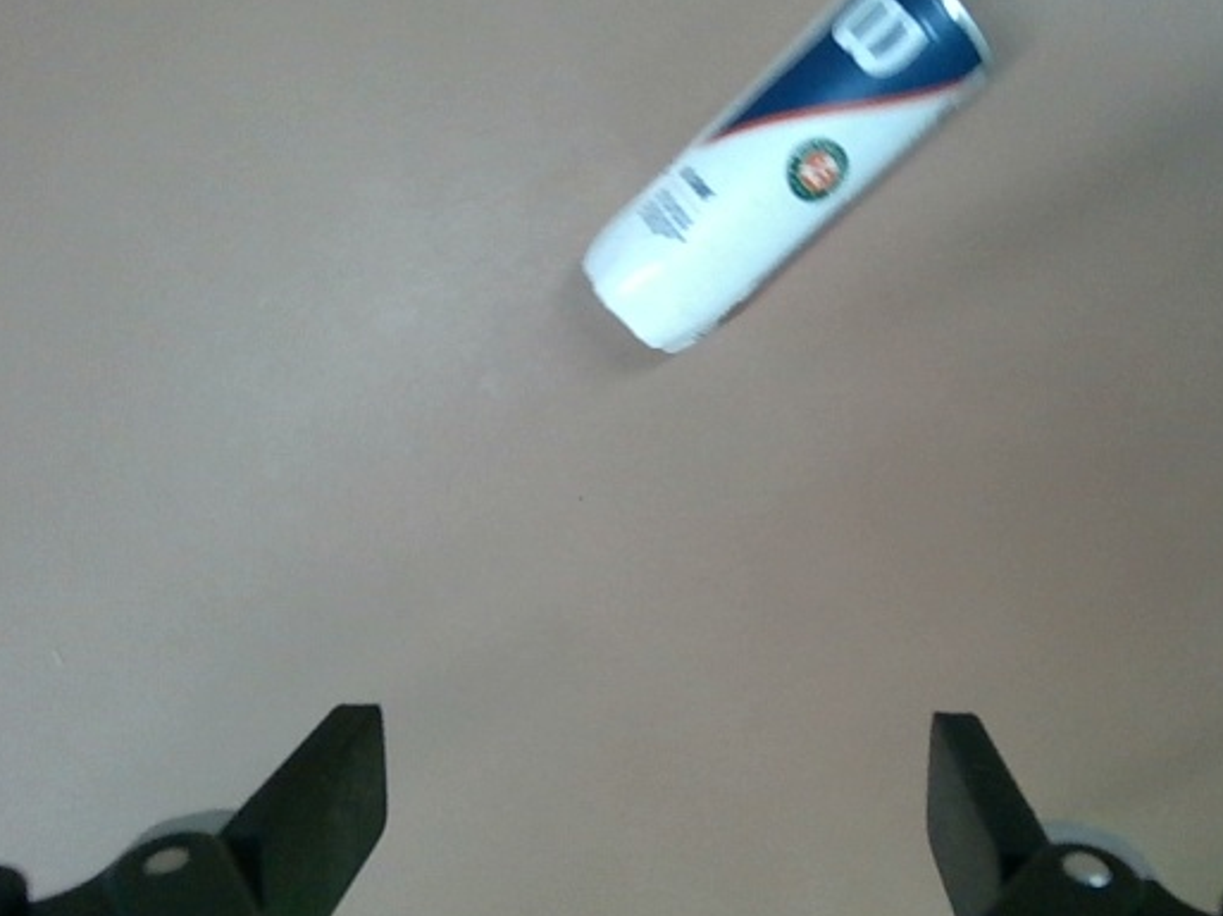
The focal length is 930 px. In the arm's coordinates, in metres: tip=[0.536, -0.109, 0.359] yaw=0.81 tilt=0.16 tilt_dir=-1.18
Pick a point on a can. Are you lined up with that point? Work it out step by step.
Can: at (785, 153)
Going straight down, the gripper lands at: (741, 372)
Offset right in the image ≈ 0.025 m
Offset up in the image ≈ 0.116 m
Image right, in the arm's axes = (cos(yaw), sin(yaw)) = (cos(0.81), sin(0.81)) = (0.689, 0.724)
Image up, in the arm's axes = (-sin(yaw), cos(yaw)) = (-0.724, 0.689)
Move = offset right · image right + offset up · image up = 0.025 · (0.689, 0.724) + 0.116 · (-0.724, 0.689) = (-0.067, 0.098) m
Target = tip + move = (0.536, -0.109) + (-0.067, 0.098) = (0.469, -0.011) m
Length of the move = √((-0.067)² + 0.098²) = 0.119 m
Lined up (within 0.02 m)? 0.119 ≥ 0.02, so no
